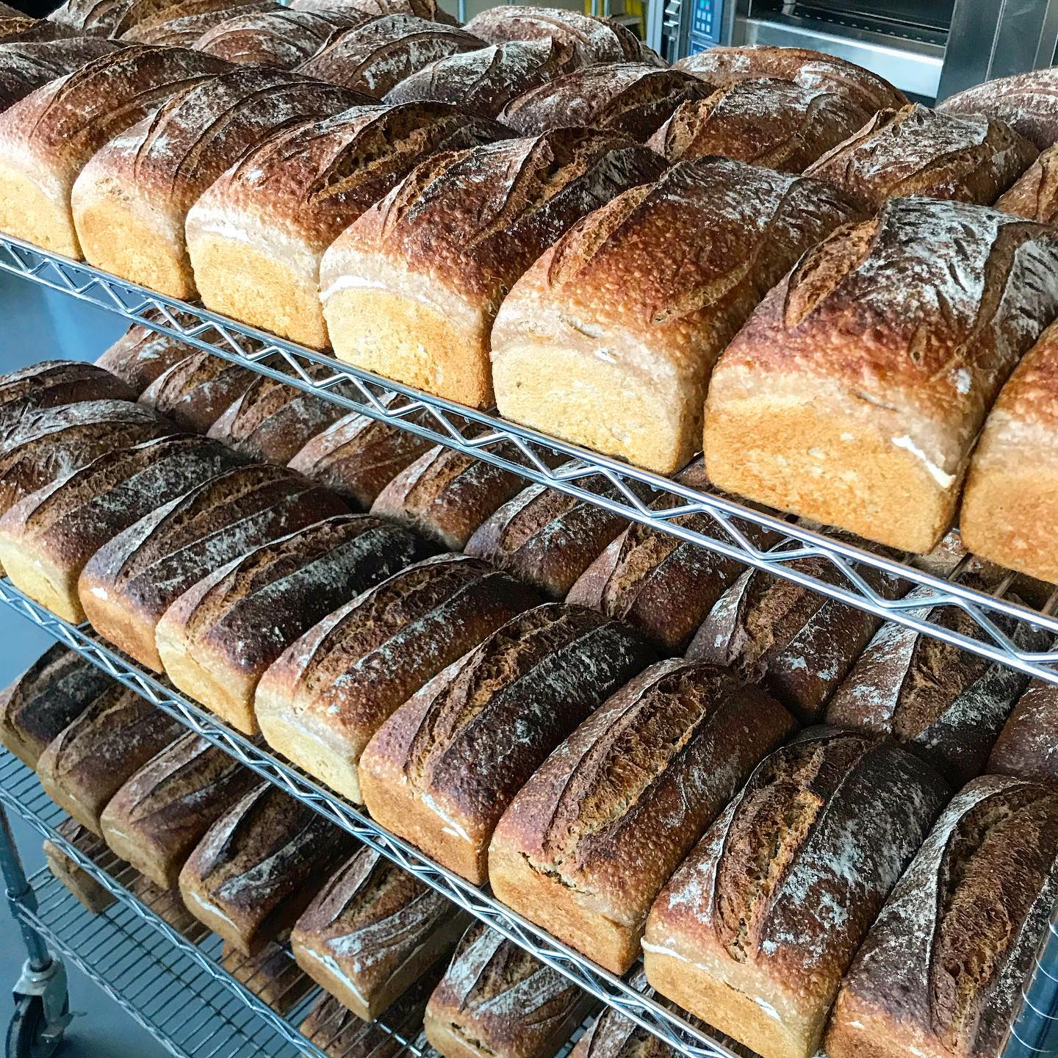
Depth of the crusty bread loaf seen at (652, 306) from the viewer? Answer in millimeters. -> around 761 mm
Depth of the point at (855, 806) from the viewer? Answer in millimeters. -> around 843 mm
Depth of the point at (696, 607) from the viewer? Answer in millimeters. -> around 1026 mm
Depth of the point at (402, 729) from the viewer? Answer in millimeters. -> around 931 mm
Depth of the point at (642, 652) from the viewer? Answer in millimeters. -> around 988 mm
Checking: how far is the crusty bread loaf seen at (652, 306) from the point at (642, 652)? Answer in millimeters. -> around 301 mm
